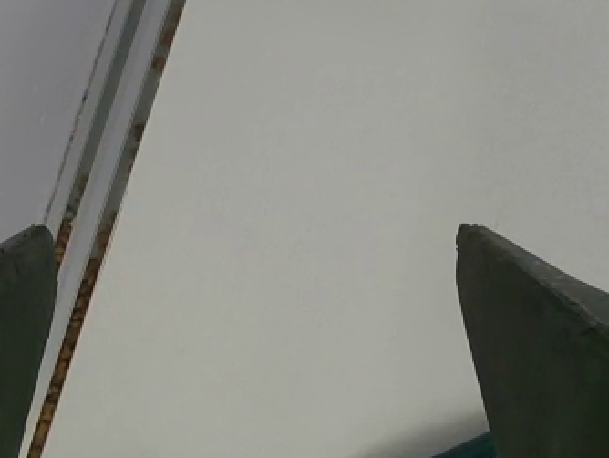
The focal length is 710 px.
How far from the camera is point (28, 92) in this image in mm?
370

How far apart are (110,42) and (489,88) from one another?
0.727ft

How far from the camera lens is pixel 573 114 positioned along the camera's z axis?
1.063 feet

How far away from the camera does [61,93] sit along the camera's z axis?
399 millimetres

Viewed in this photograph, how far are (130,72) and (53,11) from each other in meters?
0.054

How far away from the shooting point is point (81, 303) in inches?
15.12

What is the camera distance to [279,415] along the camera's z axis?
34.5cm

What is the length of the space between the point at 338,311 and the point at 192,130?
0.385ft

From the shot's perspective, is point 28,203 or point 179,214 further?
point 28,203

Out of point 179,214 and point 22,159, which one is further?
point 22,159

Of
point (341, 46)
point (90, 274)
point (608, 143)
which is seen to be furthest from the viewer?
point (90, 274)

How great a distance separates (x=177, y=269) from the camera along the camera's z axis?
0.360 meters

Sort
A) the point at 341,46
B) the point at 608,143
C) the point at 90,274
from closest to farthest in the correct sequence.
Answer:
the point at 608,143
the point at 341,46
the point at 90,274

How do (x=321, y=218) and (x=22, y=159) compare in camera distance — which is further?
(x=22, y=159)

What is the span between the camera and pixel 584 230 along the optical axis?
0.321 metres

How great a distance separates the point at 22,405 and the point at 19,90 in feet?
0.905

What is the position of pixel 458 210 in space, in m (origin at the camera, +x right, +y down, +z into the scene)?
(0.071, -0.009, 0.333)

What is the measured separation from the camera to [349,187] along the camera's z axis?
0.344 meters

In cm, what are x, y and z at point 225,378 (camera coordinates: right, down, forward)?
(-3.9, 7.2, 35.2)

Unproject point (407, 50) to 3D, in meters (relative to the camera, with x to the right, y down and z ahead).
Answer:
(0.050, -0.087, 0.341)

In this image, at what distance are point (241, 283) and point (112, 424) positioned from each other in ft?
0.321

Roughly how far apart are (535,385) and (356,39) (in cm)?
26.2

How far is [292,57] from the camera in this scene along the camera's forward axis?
35.3 centimetres
